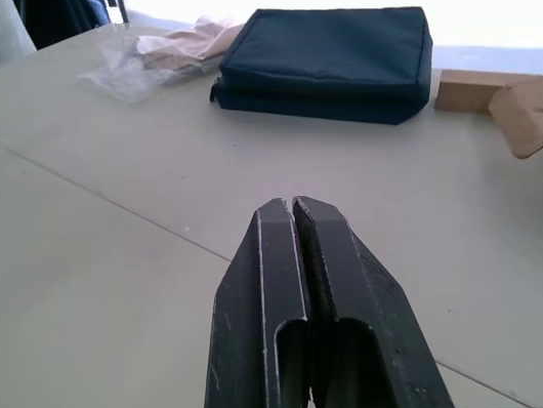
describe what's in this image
A closed black gripper points over a pale surface with a dark navy zip-up case, some clear plastic wrapping and brown cardboard-like pieces toward the back.
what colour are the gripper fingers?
The gripper fingers are black.
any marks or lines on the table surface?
Yes, a thin dark line runs diagonally across it.
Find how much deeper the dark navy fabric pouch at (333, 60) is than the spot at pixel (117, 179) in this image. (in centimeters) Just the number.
6.7
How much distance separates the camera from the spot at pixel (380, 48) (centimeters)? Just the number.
46.2
